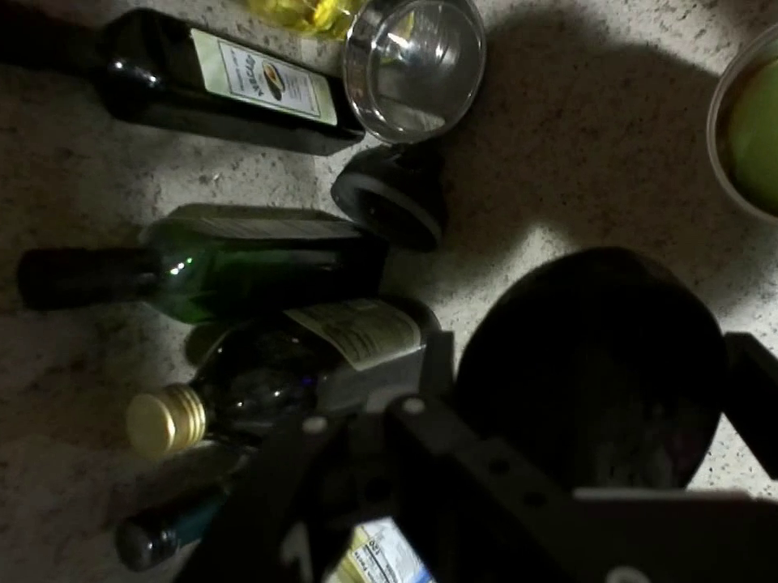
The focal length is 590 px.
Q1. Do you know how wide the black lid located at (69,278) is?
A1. Close to 2.8 centimetres.

